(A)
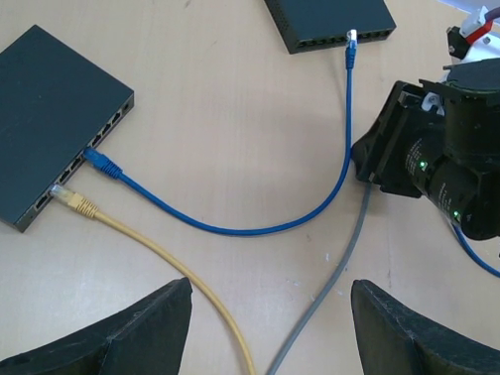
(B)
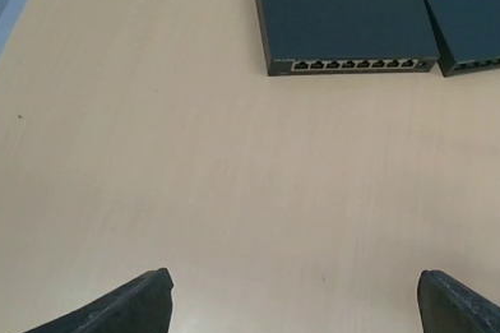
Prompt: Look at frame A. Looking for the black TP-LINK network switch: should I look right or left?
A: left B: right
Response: A

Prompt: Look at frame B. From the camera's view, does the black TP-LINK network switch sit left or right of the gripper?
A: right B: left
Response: A

